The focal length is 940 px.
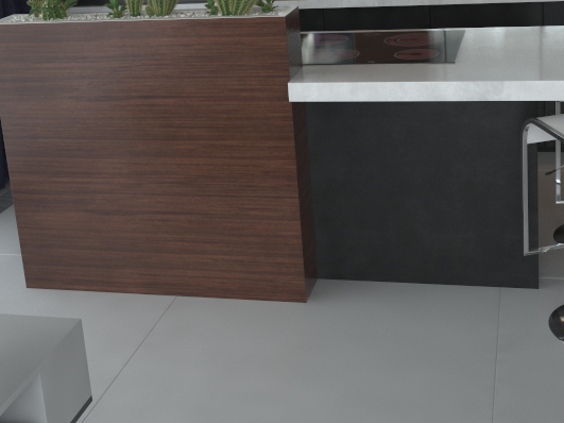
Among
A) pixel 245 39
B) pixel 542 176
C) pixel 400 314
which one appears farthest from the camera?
pixel 542 176

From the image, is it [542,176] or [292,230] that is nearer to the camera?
[292,230]

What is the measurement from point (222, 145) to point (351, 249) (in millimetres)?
592

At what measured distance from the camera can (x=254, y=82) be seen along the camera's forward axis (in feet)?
9.59

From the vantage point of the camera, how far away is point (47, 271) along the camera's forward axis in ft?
11.1

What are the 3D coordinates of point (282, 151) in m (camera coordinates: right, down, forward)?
(0.00, -0.19, 2.99)

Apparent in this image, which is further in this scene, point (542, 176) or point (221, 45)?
point (542, 176)

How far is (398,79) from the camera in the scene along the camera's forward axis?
281cm

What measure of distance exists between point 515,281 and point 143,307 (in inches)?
48.8

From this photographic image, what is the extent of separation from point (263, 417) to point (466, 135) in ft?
3.57

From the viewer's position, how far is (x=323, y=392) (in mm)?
2687

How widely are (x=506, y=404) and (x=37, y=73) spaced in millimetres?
1784

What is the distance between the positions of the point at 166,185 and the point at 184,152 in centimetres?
14

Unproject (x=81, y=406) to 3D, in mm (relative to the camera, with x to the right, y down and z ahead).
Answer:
(-437, 418, 2123)

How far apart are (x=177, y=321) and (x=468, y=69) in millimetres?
1234

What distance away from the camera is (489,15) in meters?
4.15

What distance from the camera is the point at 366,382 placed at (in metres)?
2.72

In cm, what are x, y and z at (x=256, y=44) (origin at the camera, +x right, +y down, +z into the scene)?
(-8, -52, 287)

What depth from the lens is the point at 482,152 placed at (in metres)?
3.01

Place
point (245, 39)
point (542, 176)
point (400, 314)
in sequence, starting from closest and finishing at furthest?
point (245, 39) → point (400, 314) → point (542, 176)

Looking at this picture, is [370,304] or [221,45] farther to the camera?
[370,304]

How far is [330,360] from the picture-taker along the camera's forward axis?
112 inches

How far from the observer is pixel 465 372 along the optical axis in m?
2.72
